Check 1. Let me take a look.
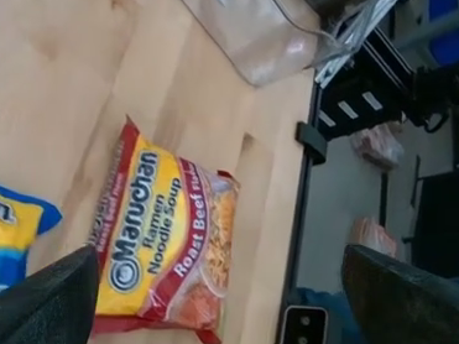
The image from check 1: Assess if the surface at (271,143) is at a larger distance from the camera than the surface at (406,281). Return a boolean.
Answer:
True
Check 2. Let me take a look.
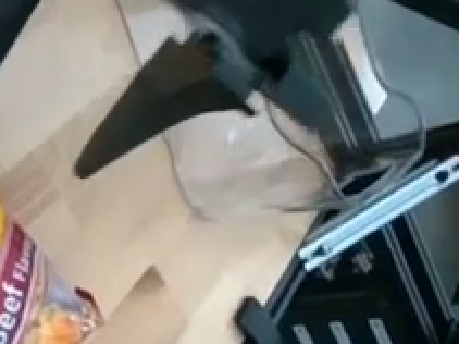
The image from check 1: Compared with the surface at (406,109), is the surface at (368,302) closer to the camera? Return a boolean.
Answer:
True
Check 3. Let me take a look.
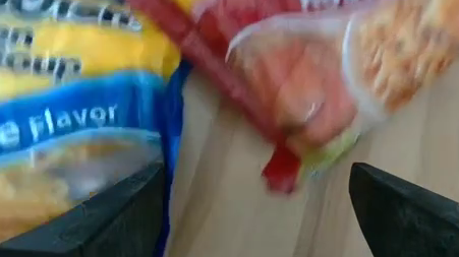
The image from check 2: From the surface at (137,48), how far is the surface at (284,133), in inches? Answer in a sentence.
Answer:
The segment joining the surface at (137,48) and the surface at (284,133) has a length of 6.3 in.
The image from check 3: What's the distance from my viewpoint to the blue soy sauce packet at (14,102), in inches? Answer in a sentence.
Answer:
The range from the camera to the blue soy sauce packet at (14,102) is 3.8 in.
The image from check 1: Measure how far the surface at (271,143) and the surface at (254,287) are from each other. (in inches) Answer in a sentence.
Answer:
Going straight from the surface at (271,143) to the surface at (254,287) covers 6.0 in.
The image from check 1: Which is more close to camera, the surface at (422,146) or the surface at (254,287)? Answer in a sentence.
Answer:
Comparing how far the surface at (422,146) and the surface at (254,287) are from the camera, the nearer is the surface at (254,287).
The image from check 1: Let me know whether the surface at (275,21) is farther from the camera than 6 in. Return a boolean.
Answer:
True
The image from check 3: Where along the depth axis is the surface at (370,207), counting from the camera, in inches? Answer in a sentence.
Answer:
The surface at (370,207) lies at roughly 3.7 in from the camera.
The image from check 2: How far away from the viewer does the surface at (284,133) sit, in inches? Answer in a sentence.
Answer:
The surface at (284,133) has a depth from the camera of 21.9 in.
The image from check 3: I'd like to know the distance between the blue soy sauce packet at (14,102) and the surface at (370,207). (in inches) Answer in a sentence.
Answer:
Taking depth into account, the blue soy sauce packet at (14,102) and the surface at (370,207) are 4.2 in apart.
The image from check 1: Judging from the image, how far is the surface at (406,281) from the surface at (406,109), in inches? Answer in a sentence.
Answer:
The surface at (406,281) and the surface at (406,109) sit about 26.7 in from each other.
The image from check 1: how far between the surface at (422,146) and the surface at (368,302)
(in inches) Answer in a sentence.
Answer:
The distance of the surface at (422,146) from the surface at (368,302) is about 127.0 in.
